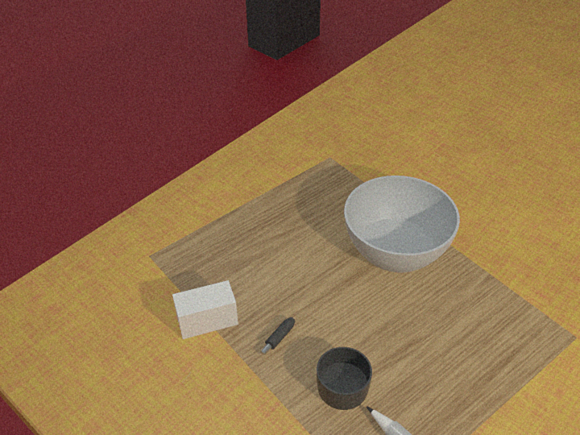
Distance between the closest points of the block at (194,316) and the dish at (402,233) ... 13.0 cm
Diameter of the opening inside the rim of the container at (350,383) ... 4.4 cm
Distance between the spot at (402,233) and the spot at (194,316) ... 24.5 cm
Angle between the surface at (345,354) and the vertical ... 2 degrees
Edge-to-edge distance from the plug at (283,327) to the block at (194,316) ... 3.6 cm
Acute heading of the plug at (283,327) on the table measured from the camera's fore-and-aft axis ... 37 degrees
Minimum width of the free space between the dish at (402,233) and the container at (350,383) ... 10.3 cm
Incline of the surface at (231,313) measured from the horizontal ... 90 degrees
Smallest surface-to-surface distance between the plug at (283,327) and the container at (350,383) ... 4.8 cm
